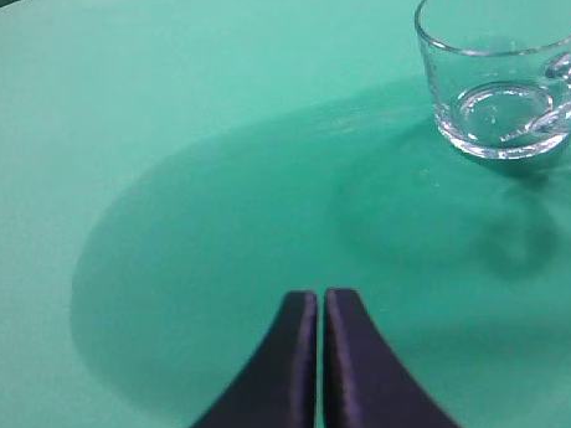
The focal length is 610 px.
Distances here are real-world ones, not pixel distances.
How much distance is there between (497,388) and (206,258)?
15.9cm

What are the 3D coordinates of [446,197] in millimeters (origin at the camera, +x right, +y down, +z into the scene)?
(86, -9, 323)

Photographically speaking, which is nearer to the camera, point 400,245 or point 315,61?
point 400,245

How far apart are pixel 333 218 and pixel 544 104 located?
0.12 m

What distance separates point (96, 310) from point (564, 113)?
25.9cm

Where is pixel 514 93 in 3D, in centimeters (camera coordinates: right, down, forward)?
(11.4, -6.0, 29.7)

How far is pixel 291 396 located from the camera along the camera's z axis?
0.08m

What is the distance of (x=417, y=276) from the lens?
0.29 m

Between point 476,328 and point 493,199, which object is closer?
point 476,328

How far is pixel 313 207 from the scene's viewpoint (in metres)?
0.34

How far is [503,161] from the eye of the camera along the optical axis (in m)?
0.33

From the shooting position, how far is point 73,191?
0.40 metres

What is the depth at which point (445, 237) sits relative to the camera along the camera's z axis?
305mm

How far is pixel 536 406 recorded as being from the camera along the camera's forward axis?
23.5 centimetres

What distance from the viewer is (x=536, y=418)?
23.2cm

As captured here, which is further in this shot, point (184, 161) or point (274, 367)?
point (184, 161)

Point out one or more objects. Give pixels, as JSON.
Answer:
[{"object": "glass", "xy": [509, 62]}]

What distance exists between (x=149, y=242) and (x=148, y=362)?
8.0 cm
